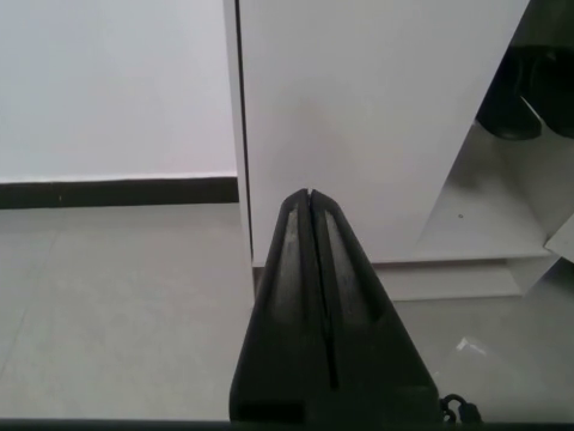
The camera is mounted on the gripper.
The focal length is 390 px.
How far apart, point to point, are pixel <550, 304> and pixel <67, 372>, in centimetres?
73.7
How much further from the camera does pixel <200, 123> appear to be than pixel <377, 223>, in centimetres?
14.9
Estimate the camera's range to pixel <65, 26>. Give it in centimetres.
48.9
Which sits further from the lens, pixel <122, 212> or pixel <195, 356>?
pixel <122, 212>
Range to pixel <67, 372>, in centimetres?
52.4
